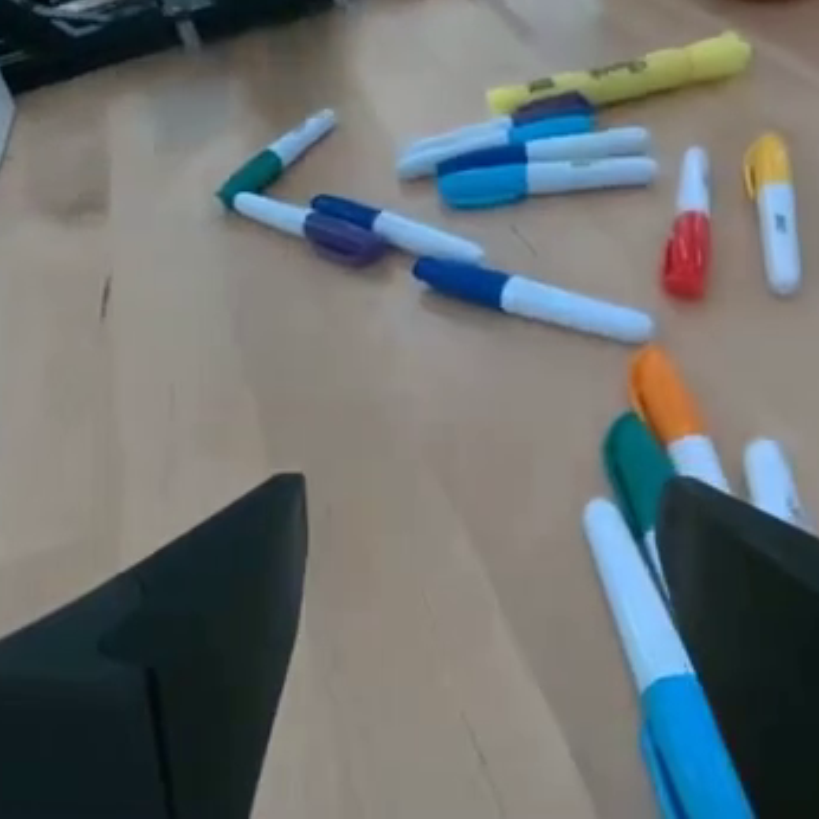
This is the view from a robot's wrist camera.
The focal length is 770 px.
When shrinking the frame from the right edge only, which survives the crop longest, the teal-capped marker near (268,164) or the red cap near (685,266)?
the teal-capped marker

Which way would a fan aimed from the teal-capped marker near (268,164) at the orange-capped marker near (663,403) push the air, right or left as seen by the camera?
right

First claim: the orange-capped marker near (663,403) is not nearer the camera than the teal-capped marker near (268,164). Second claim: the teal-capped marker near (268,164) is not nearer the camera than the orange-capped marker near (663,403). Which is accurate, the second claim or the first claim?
the second claim

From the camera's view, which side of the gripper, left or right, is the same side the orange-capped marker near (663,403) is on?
right

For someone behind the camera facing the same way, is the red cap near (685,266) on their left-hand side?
no

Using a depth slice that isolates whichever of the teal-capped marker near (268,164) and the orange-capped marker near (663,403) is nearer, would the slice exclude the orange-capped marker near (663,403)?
no

